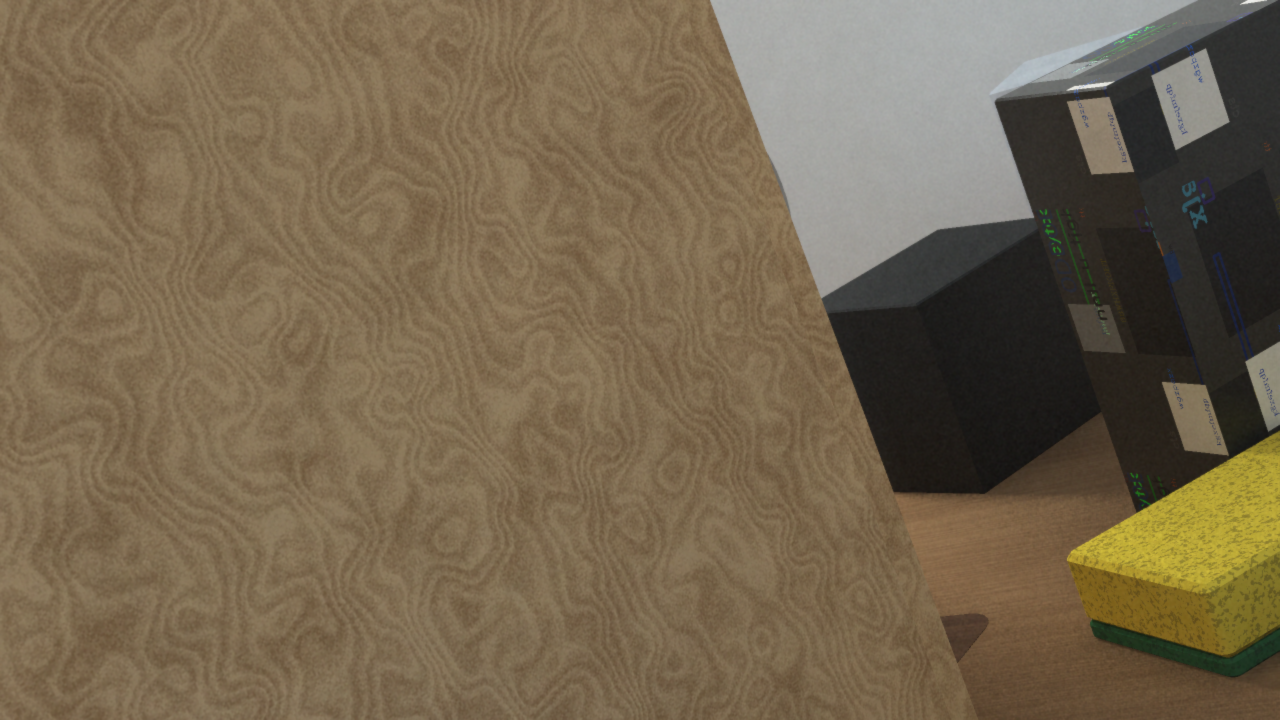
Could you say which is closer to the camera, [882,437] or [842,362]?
[842,362]

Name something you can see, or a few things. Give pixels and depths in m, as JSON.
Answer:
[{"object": "box", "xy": [963, 357], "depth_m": 0.837}]

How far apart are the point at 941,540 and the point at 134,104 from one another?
0.45 metres

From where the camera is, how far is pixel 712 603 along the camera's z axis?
520mm

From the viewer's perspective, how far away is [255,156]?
450 millimetres

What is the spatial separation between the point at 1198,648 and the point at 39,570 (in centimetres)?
35.2

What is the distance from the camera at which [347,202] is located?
463 millimetres

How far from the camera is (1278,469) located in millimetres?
674

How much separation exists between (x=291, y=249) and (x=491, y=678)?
0.10 meters

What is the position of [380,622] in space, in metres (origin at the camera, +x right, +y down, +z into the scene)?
(-0.056, 0.056, 0.462)

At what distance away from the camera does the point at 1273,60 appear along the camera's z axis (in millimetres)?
706

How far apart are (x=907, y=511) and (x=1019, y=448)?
5.1 centimetres

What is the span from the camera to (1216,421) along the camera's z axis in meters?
0.70

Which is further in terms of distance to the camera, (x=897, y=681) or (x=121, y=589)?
(x=897, y=681)

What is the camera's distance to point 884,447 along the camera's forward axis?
2.872 feet

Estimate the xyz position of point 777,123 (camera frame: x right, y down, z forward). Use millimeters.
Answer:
(266, -457, 4171)

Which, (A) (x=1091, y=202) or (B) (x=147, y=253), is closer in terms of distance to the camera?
(B) (x=147, y=253)

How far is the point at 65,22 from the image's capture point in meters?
0.43
